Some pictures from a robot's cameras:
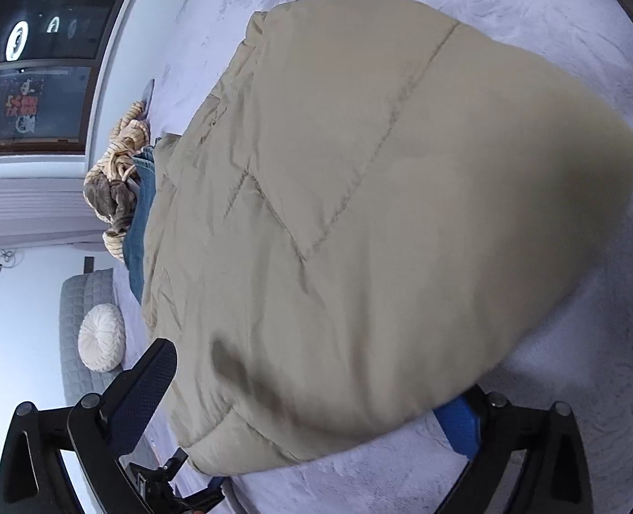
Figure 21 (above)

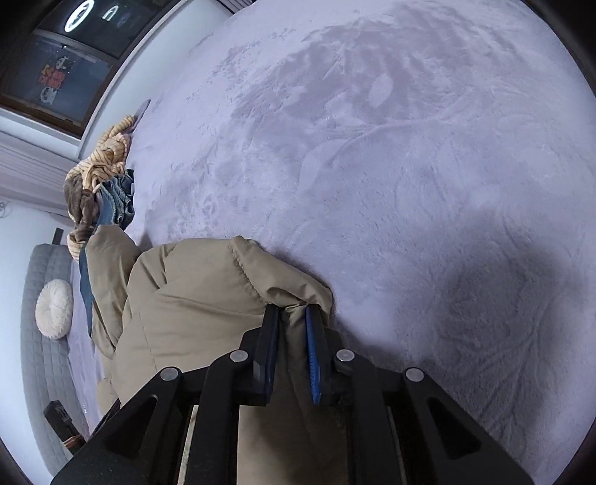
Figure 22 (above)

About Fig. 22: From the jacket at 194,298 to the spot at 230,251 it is 40 millimeters.
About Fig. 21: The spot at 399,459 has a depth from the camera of 108 millimeters.
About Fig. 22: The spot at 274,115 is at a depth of 144 millimeters.
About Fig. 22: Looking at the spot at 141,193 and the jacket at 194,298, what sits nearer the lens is the jacket at 194,298.
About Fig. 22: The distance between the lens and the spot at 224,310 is 126 millimeters.
